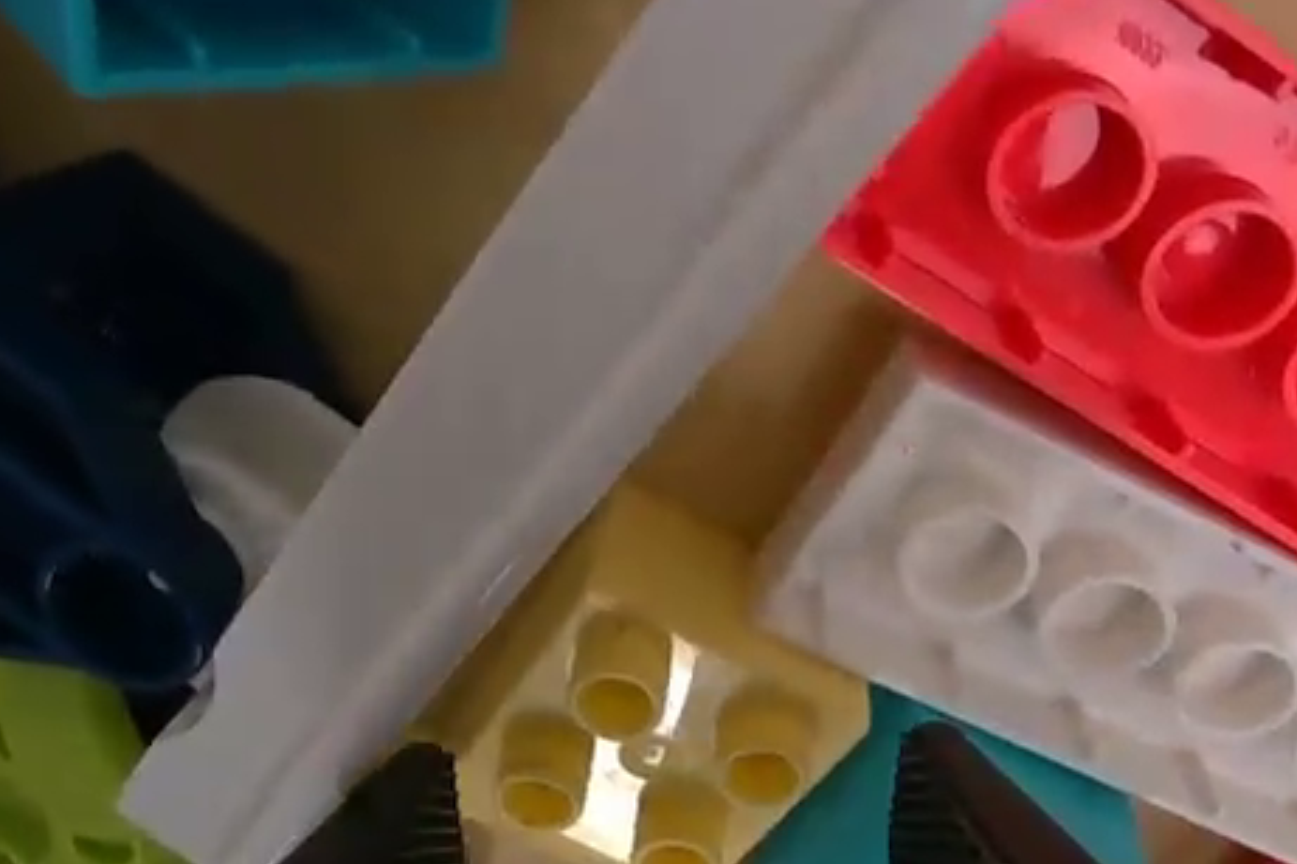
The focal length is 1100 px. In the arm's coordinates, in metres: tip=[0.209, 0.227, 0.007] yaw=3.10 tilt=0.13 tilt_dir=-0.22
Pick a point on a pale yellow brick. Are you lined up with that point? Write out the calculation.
Pale yellow brick: pixel (718, 738)
Spot straight below the gripper: (695, 690)
Gap right in the image ~ 0.002 m
Gap up in the image ~ -0.006 m
Image right, in the arm's axes = (cos(yaw), sin(yaw)) = (cos(3.10), sin(3.10)) = (-0.999, 0.042)
Image up, in the arm's axes = (-sin(yaw), cos(yaw)) = (-0.042, -0.999)
Move = gap right * image right + gap up * image up = 0.002 * (-0.999, 0.042) + (-0.006) * (-0.042, -0.999) = (-0.002, 0.006) m
Target = tip + move = (0.209, 0.227) + (-0.002, 0.006) = (0.207, 0.233) m
Distance to move = sqrt((-0.002)**2 + 0.006**2) = 0.006 m
Lined up (within 0.02 m)? 0.006 < 0.02, so yes
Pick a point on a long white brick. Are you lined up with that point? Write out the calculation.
Long white brick: pixel (1098, 623)
Spot straight below the gripper: (695, 690)
Gap right in the image ~ 0.039 m
Gap up in the image ~ 0.006 m
Image right, in the arm's axes = (cos(yaw), sin(yaw)) = (cos(3.10), sin(3.10)) = (-0.999, 0.042)
Image up, in the arm's axes = (-sin(yaw), cos(yaw)) = (-0.042, -0.999)
Move = gap right * image right + gap up * image up = 0.039 * (-0.999, 0.042) + 0.006 * (-0.042, -0.999) = (-0.039, -0.004) m
Target = tip + move = (0.209, 0.227) + (-0.039, -0.004) = (0.170, 0.223) m
Distance to move = sqrt((-0.039)**2 + (-0.004)**2) = 0.039 m
Lined up (within 0.02 m)? 0.039 >= 0.02, so no
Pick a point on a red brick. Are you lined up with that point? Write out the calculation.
Red brick: pixel (1225, 260)
Spot straight below the gripper: (695, 690)
Gap right in the image ~ 0.044 m
Gap up in the image ~ 0.043 m
Image right, in the arm's axes = (cos(yaw), sin(yaw)) = (cos(3.10), sin(3.10)) = (-0.999, 0.042)
Image up, in the arm's axes = (-sin(yaw), cos(yaw)) = (-0.042, -0.999)
Move = gap right * image right + gap up * image up = 0.044 * (-0.999, 0.042) + 0.043 * (-0.042, -0.999) = (-0.046, -0.041) m
Target = tip + move = (0.209, 0.227) + (-0.046, -0.041) = (0.163, 0.186) m
Distance to move = sqrt((-0.046)**2 + (-0.041)**2) = 0.062 m
Lined up (within 0.02 m)? 0.062 >= 0.02, so no
